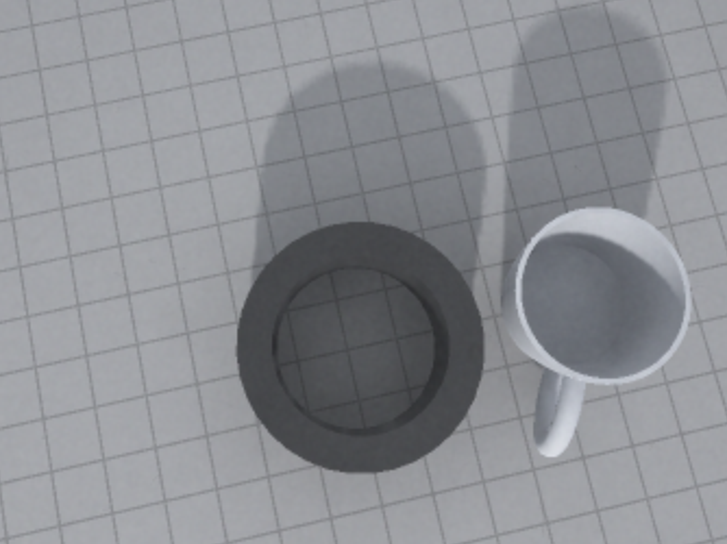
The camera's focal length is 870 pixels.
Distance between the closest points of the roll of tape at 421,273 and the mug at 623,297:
14 mm
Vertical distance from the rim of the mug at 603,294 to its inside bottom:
57 mm
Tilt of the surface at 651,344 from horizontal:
85 deg
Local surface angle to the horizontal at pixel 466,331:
0 deg
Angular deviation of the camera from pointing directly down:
7 deg
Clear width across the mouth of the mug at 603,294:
69 mm
